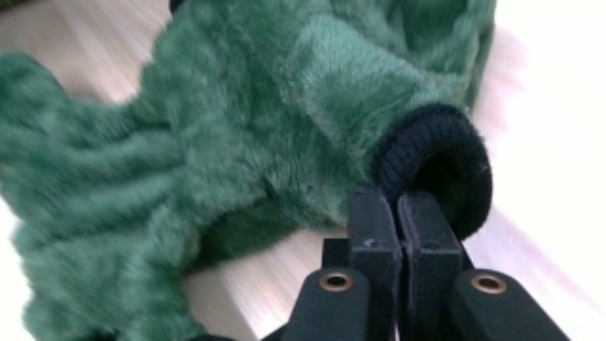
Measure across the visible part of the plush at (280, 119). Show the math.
Actual size: about 21.3 cm
Endpoints: (20, 252), (493, 12)
Size in pixels = sqrt((493 - 20)^2 + (252 - 12)^2) = 530 px
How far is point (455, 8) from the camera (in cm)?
18.6
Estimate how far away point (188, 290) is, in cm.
16.5
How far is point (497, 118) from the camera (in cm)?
20.6
